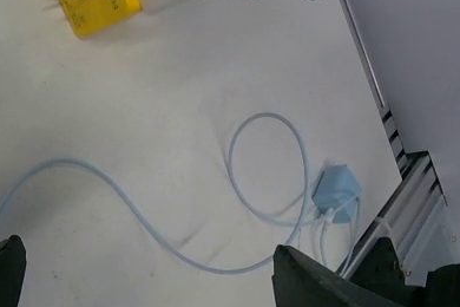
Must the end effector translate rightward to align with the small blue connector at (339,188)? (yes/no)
Yes

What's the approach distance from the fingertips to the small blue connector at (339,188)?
Close to 217 millimetres.

